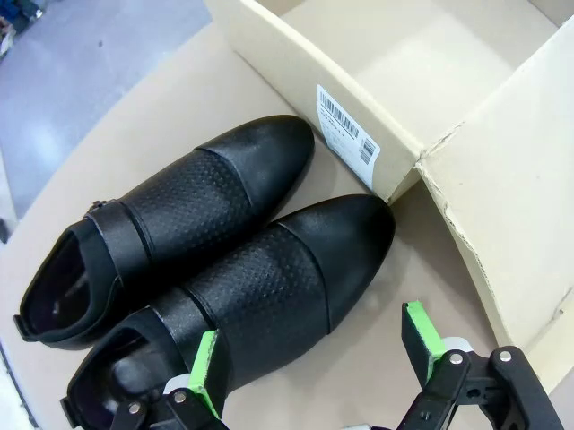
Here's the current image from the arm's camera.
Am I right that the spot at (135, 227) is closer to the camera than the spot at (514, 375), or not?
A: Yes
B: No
B
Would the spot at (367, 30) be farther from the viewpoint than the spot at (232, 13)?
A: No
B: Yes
B
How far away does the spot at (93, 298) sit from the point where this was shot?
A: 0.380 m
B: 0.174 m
B
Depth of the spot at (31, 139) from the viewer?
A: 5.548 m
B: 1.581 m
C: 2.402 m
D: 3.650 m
B
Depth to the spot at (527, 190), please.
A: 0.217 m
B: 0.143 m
B
